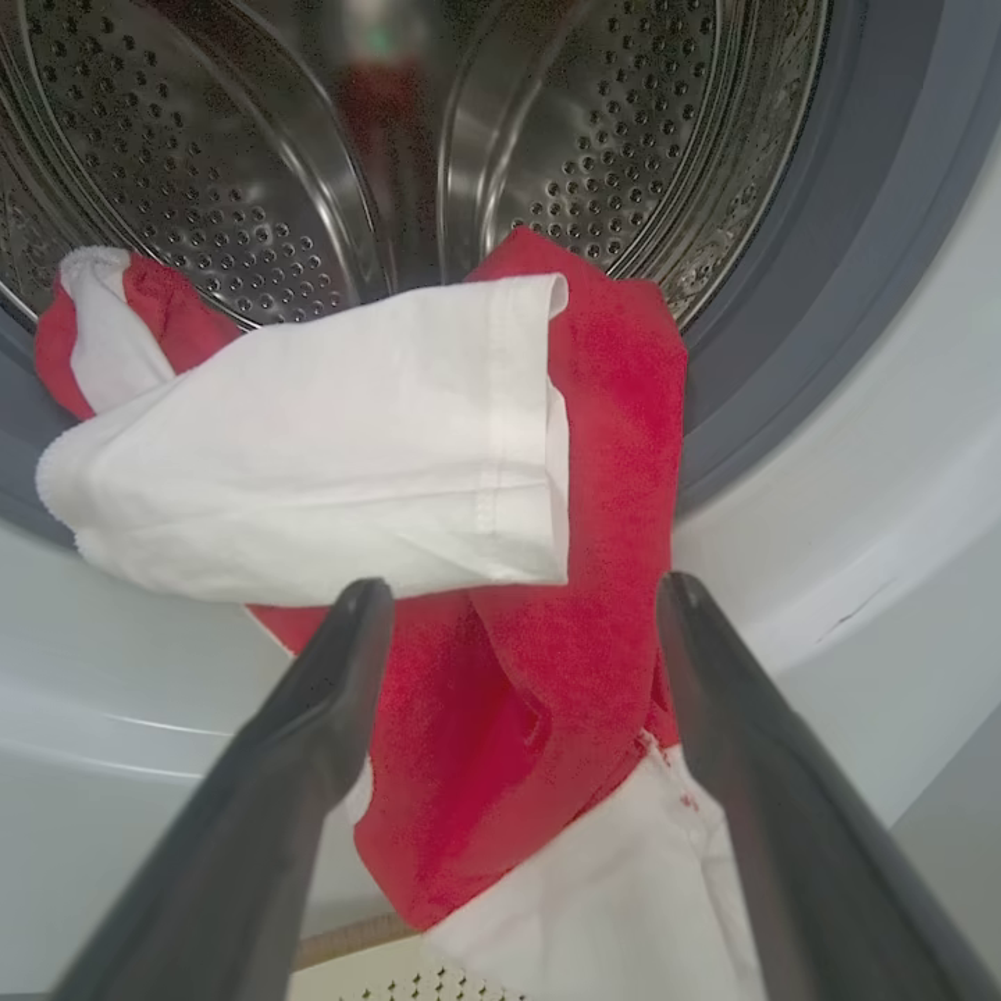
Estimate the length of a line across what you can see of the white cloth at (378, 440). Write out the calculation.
Physical size ≈ 13.5 cm
Opposite edges: (48, 446), (565, 438)
Size in pixels = √((565 - 48)² + (446 - 438)²) = 517 px
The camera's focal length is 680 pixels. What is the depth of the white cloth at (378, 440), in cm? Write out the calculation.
Depth = focal length × physical size / size in pixels = 680 × 13.5 / 517 = 17.8 cm
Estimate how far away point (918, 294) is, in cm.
19.9
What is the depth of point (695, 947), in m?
0.20
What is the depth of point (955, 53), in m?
0.16
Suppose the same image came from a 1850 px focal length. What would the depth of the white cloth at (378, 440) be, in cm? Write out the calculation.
Depth = focal length × physical size / size in pixels = 1850 × 13.5 / 517 = 48.3 cm
